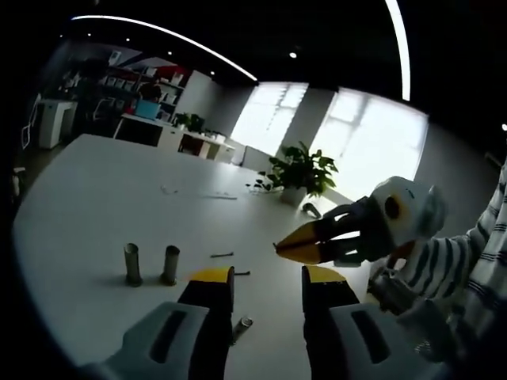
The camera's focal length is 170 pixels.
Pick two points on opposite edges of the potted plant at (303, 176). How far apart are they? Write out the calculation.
Physical size ~ 39.3 cm
Edge pixels: (269, 160), (327, 188)
Size in pixels = sqrt((327 - 269)**2 + (188 - 160)**2) = 64 px
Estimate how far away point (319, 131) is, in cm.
264.8
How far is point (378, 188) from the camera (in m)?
0.157
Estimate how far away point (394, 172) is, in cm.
186.1
